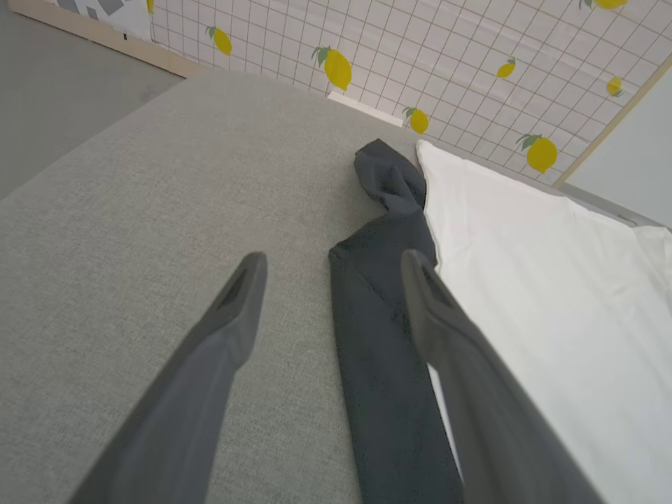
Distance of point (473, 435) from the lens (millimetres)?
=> 82
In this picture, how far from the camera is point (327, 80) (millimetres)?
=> 947
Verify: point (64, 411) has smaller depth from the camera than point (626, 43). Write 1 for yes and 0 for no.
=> 1
